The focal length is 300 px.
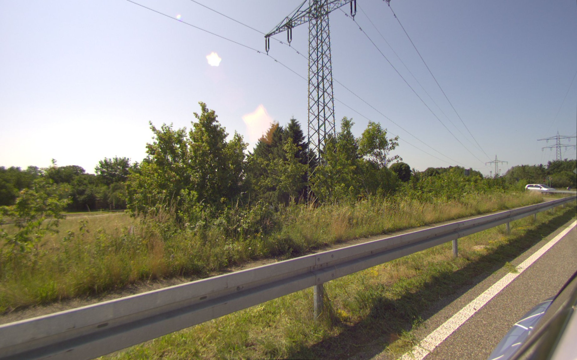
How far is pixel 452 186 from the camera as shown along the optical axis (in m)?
22.0

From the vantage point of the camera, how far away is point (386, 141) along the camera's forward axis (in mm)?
23277

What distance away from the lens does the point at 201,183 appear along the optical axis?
31.1 feet

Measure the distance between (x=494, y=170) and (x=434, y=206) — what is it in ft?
99.8

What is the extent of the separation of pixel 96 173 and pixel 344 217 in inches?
3215

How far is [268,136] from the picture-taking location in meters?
54.5

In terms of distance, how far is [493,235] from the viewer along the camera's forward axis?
25.8 feet

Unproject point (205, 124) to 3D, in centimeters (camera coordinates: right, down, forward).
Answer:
(-257, -162, 965)

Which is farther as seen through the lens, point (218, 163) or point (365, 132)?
point (365, 132)

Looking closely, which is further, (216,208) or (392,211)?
(392,211)

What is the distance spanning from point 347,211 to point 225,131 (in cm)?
504

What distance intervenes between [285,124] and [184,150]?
42583 millimetres

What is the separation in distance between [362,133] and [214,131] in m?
16.7

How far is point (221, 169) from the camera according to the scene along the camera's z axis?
1019 centimetres

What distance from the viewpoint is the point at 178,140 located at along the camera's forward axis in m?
9.64

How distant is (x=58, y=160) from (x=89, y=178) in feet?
247

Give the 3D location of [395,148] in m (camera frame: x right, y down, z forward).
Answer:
(8.71, -2.17, 23.55)

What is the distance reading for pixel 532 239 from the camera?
7.65 metres

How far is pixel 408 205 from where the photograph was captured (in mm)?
13435

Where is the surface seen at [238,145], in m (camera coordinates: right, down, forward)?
(-1.57, -1.02, 10.19)

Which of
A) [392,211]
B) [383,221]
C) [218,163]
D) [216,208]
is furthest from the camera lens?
[392,211]

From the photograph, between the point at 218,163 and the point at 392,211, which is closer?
the point at 218,163

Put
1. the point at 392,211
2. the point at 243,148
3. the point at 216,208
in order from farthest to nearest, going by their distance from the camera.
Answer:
the point at 392,211 → the point at 243,148 → the point at 216,208
